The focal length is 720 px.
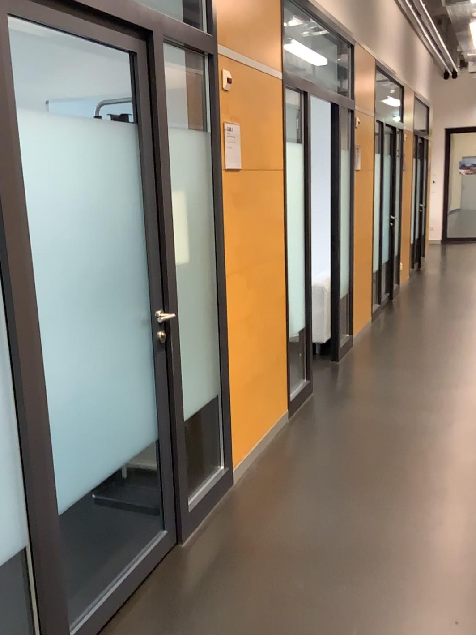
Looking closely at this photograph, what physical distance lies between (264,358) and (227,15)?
1.82 metres

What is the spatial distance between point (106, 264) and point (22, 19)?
81 cm

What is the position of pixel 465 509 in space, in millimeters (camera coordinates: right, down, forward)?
(1046, 883, 3288)

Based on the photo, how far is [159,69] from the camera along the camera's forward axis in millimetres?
2843

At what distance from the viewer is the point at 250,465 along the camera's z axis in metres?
3.94

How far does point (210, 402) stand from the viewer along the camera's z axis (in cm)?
347

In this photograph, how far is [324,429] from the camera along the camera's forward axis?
4.46 meters

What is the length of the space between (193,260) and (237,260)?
1.56ft

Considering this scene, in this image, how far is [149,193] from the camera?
275 centimetres

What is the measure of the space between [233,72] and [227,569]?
229 cm

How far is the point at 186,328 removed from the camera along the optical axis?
3.19 meters

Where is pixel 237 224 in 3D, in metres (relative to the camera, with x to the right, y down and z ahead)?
(0.00, -0.47, 3.65)

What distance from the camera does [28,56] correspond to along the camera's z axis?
3999mm

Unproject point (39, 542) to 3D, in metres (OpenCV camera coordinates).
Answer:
(-0.58, 0.65, 2.03)

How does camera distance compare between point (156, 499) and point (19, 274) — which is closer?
point (19, 274)

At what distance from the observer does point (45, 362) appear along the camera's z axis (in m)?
2.14

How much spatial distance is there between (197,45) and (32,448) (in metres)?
1.90

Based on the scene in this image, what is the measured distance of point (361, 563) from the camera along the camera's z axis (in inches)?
112

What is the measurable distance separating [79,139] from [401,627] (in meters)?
1.95
